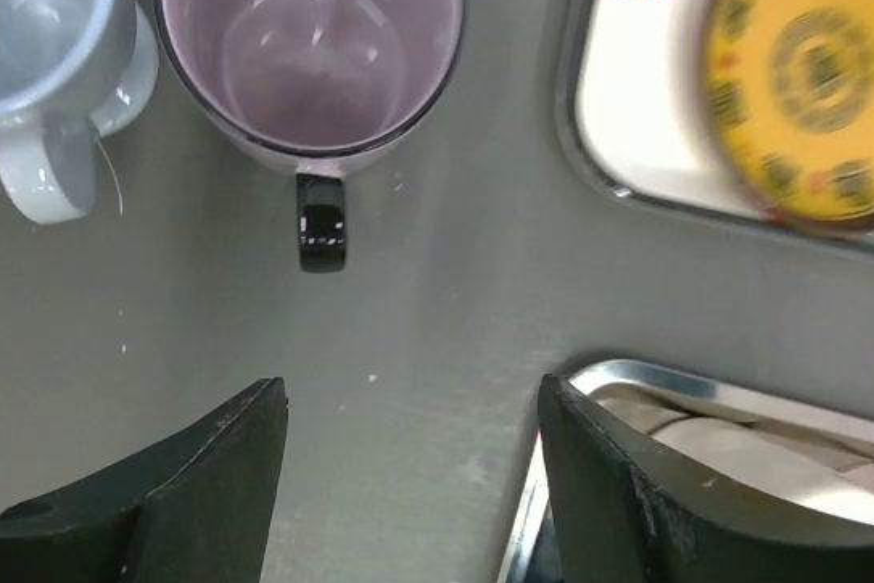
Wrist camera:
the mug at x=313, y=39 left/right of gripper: left
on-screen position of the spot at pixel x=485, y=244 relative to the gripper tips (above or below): above
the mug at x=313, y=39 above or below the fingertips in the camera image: above
